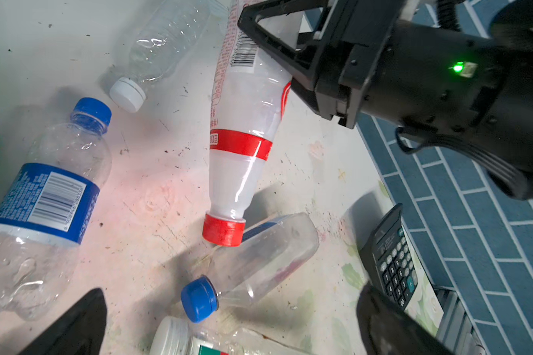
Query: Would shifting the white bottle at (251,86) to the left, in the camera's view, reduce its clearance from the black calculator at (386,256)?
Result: no
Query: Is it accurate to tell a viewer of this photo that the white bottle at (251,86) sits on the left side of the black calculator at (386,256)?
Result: yes
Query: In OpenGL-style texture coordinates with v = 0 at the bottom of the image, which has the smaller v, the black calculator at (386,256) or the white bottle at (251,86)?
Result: the black calculator
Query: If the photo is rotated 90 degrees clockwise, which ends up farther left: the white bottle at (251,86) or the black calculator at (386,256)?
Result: the black calculator
